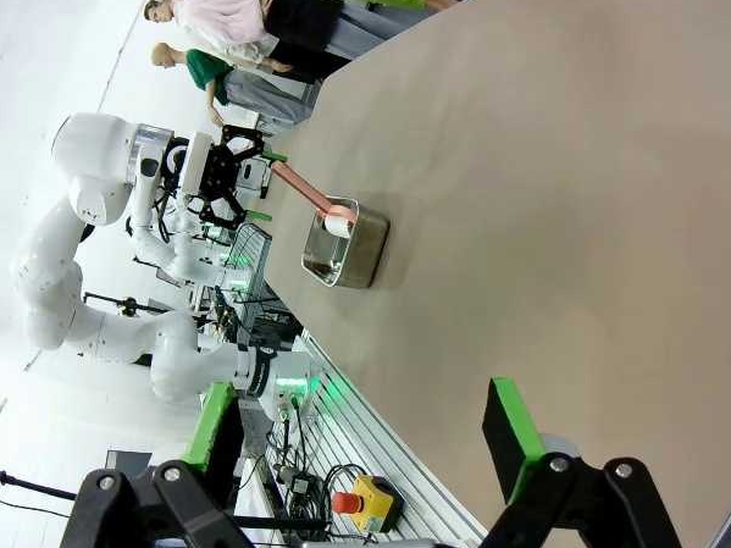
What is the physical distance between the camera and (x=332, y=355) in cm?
68.0

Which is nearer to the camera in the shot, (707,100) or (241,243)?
(707,100)

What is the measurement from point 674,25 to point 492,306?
0.306 meters

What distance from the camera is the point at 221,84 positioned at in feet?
8.930

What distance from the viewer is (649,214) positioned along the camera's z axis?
270 mm

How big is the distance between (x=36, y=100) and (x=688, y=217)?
4.649m

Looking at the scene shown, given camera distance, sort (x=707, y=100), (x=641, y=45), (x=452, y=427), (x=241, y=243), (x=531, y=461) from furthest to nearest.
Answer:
(x=241, y=243)
(x=452, y=427)
(x=641, y=45)
(x=707, y=100)
(x=531, y=461)

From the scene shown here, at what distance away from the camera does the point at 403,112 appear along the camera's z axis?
2.173ft

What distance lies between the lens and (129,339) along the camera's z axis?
2.922 feet

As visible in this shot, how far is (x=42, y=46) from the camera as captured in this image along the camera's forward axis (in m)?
2.951

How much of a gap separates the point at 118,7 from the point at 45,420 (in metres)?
3.667

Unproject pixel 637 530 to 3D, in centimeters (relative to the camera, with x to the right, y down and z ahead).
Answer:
(5.7, 5.4, 7.0)

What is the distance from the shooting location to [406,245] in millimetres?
561

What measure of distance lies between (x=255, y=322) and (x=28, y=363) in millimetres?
3266

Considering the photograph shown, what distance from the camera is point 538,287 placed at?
0.355 meters

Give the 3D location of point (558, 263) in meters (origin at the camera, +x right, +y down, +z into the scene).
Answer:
(0.159, -0.009, 0.341)

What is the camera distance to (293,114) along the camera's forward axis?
2.980 meters

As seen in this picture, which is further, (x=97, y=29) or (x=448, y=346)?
(x=97, y=29)

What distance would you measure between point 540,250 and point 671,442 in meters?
0.197

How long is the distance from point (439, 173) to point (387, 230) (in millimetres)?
119

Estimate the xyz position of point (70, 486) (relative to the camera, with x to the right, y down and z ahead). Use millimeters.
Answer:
(-1933, 1382, 2195)

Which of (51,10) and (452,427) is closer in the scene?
(452,427)

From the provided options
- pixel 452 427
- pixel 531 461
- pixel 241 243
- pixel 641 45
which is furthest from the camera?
pixel 241 243
